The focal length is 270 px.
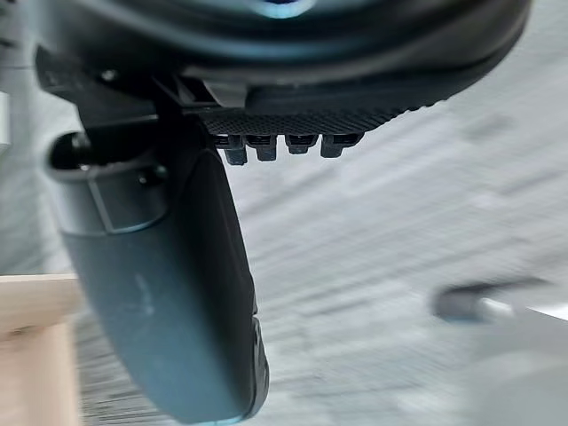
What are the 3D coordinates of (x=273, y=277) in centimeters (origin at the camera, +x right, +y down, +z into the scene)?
(-3.9, 16.2, 71.4)

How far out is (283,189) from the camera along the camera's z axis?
72.9cm

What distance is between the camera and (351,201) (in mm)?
630

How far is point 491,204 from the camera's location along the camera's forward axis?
19.72 inches

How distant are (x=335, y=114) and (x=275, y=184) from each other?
0.686 meters

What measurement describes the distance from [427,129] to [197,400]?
0.635 m

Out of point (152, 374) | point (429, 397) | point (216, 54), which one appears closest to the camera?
point (216, 54)

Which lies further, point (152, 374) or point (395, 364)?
point (395, 364)

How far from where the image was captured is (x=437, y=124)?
55.9 centimetres

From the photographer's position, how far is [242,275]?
72 mm

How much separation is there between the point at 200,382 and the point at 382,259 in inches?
22.36

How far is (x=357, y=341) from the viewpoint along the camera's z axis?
0.594 metres

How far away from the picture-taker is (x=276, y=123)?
0.067 meters

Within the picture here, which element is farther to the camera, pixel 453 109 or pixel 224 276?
pixel 453 109

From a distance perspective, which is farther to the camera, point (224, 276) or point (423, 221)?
point (423, 221)

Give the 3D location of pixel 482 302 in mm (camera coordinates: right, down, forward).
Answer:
(356, 157, 491)

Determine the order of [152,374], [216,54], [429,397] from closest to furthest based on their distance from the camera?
[216,54]
[152,374]
[429,397]

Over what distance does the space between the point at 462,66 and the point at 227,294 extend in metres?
0.068

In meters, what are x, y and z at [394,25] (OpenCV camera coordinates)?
(0.016, -0.029, 0.041)

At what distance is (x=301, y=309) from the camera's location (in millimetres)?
667

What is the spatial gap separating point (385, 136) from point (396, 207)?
0.165 meters

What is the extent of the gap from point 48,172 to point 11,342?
147.3cm

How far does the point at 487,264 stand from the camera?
493 mm
